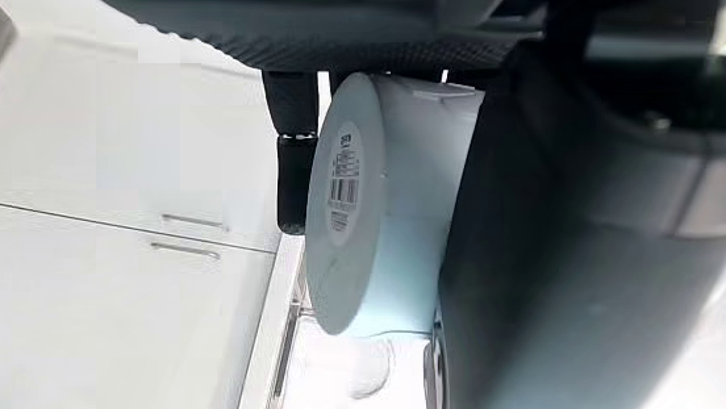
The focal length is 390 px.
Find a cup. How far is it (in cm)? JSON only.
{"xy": [383, 207], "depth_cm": 7.0}
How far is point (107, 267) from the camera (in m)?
0.764
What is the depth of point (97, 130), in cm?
84.2
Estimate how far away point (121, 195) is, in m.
0.808
